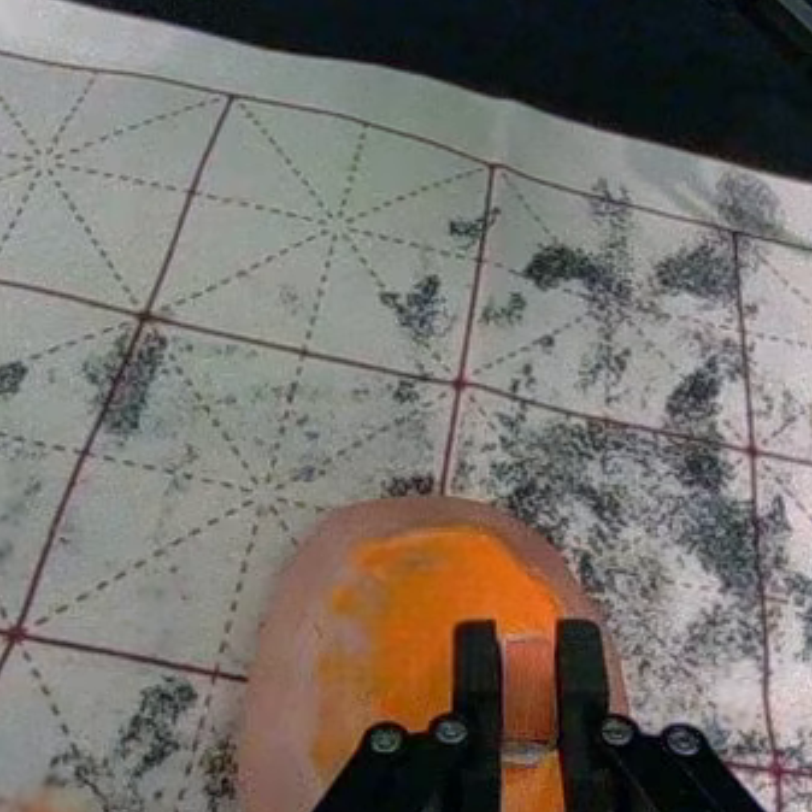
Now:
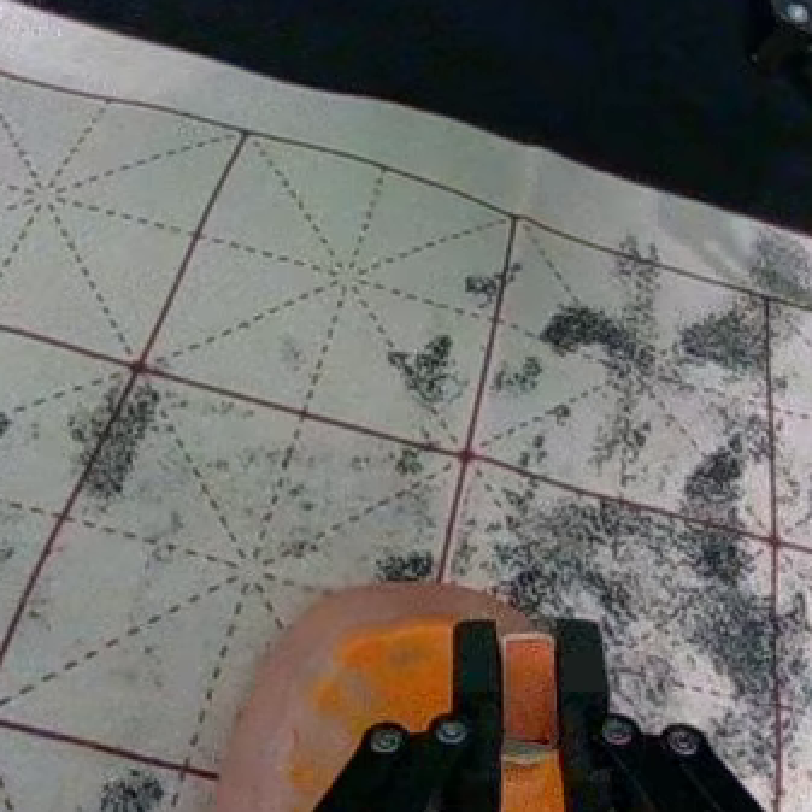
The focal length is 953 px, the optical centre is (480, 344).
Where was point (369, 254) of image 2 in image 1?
[356, 204]
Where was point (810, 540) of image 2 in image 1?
[785, 449]
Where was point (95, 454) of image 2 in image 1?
[110, 395]
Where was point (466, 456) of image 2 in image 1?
[459, 384]
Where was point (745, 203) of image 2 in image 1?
[709, 146]
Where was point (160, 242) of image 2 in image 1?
[157, 200]
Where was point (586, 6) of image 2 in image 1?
out of view
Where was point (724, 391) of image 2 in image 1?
[698, 318]
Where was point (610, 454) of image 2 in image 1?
[595, 378]
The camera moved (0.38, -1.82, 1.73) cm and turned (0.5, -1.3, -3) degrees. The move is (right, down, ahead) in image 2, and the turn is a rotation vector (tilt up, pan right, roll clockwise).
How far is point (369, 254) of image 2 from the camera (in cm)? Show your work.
Match in image 1: (356, 204)
Lens distortion: small
With the camera's turn undone = (356, 204) rotated by (-0.5, 1.3, 3) degrees = (385, 207)
Disparity in y = 207 − 254 = -47 px
Pixels from centre = 207 − 344 = -137 px
Depth = (focal length × move down − pixels from centre × move ahead) / disparity = (953 × (-1.82) − (-137) × 1.73) / (-47) = (-1734.46 − (-237.01)) / (-47) = -1497.45 / (-47) = 31.9 cm
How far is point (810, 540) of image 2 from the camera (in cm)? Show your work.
Match in image 1: (785, 449)
Lens distortion: small
With the camera's turn undone = (785, 449) rotated by (-0.5, 1.3, 3) degrees = (803, 475)
Disparity in y = 475 − 540 = -65 px
Pixels from centre = 475 − 344 = 131 px
Depth = (focal length × move down − pixels from centre × move ahead) / disparity = (953 × (-1.82) − 131 × 1.73) / (-65) = (-1734.46 − 226.63) / (-65) = -1961.09 / (-65) = 30.2 cm
